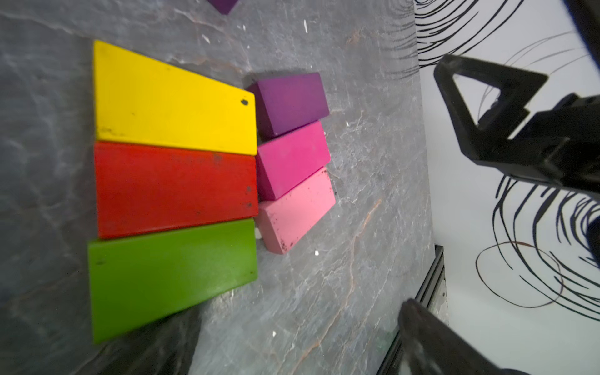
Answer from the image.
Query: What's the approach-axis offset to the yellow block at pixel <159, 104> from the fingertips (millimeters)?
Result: Measured along the approach axis, the fingertips are short of the yellow block at pixel <159, 104> by 21 millimeters.
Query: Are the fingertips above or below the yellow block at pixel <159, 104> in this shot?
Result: In the shot, the fingertips are below the yellow block at pixel <159, 104>.
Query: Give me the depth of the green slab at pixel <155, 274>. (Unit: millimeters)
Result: The picture puts the green slab at pixel <155, 274> at a depth of 75 millimeters.
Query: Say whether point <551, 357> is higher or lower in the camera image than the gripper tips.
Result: Point <551, 357> is lower in the camera image.
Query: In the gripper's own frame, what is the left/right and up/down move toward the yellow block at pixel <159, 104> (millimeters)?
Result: For a straight-on approach to the yellow block at pixel <159, 104>, shift the end effector 52 millimeters left and 79 millimeters up.
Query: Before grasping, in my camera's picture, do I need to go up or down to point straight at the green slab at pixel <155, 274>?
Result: In the wrist camera frame, the gripper points at the green slab at pixel <155, 274> by going up.
